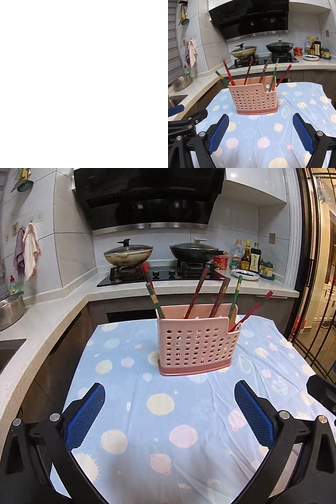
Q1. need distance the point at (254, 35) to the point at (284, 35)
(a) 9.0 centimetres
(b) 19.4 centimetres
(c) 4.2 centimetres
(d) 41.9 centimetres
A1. (d) 41.9 centimetres

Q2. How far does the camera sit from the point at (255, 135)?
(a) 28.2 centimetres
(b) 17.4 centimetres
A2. (a) 28.2 centimetres

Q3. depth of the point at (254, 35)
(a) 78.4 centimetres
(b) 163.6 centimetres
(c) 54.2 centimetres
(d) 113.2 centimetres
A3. (d) 113.2 centimetres

